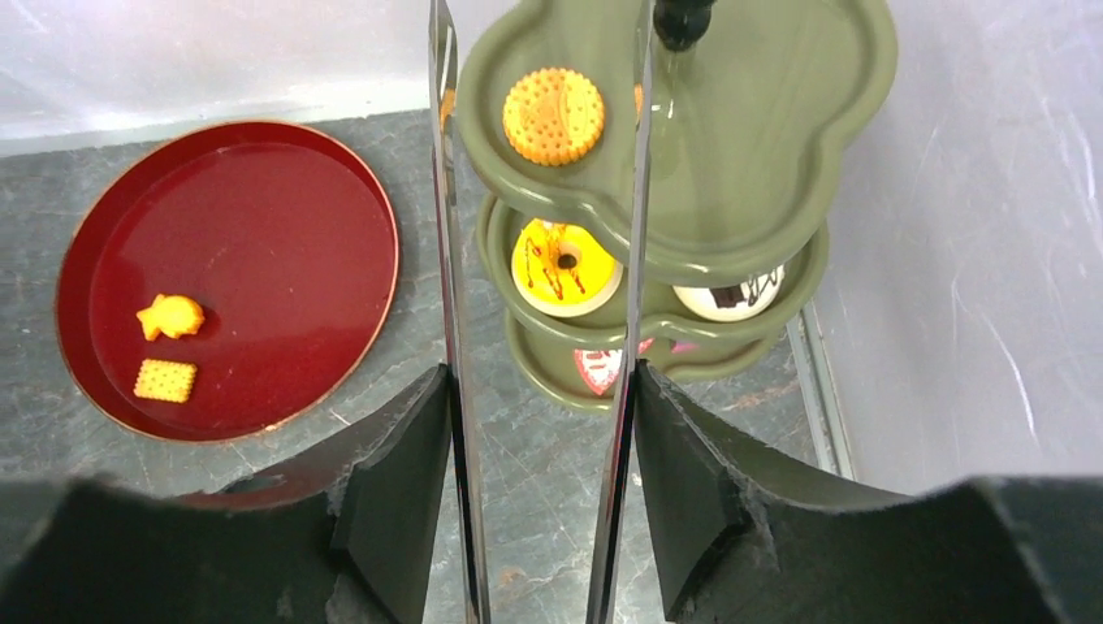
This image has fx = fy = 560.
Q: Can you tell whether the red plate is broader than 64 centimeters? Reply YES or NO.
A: NO
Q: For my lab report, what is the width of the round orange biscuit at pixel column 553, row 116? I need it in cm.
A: 4.6 centimeters
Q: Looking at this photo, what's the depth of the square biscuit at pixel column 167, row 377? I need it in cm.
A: 47.5 centimeters
